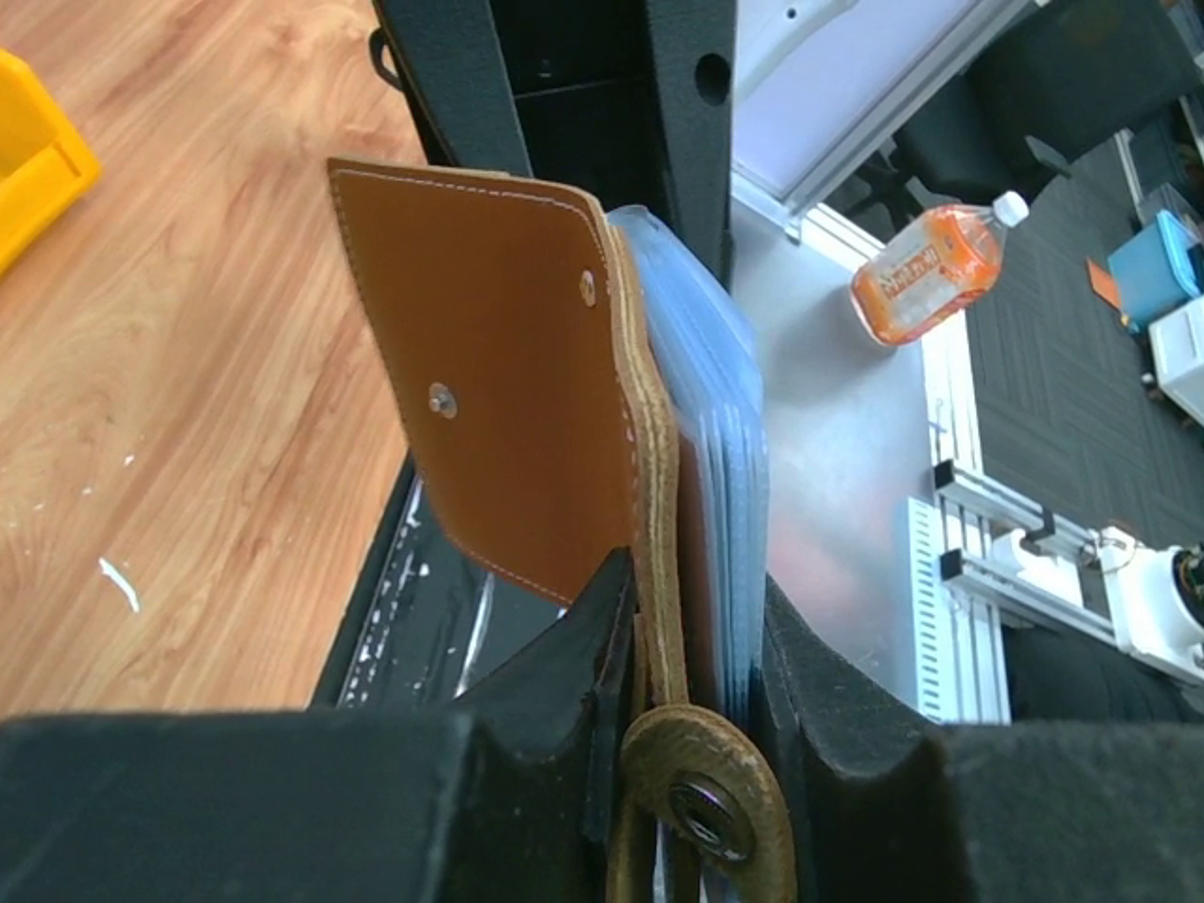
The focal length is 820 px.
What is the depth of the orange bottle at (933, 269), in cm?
82.4
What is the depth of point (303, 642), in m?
0.458
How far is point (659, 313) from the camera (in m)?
0.117
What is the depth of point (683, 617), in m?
0.105
